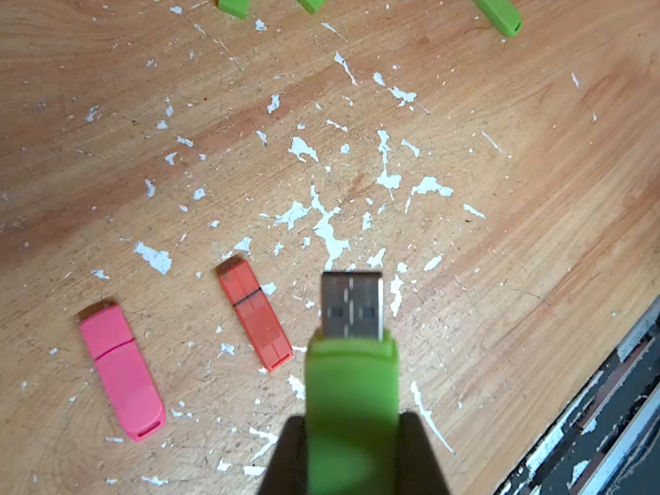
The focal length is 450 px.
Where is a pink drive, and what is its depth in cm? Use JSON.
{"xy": [122, 382], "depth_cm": 20.9}
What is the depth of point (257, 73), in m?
0.262
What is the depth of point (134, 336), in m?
0.220
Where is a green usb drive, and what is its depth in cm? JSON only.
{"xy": [352, 460], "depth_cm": 8.5}
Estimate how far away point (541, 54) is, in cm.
35.6
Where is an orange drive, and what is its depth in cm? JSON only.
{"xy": [255, 315], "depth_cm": 23.6}
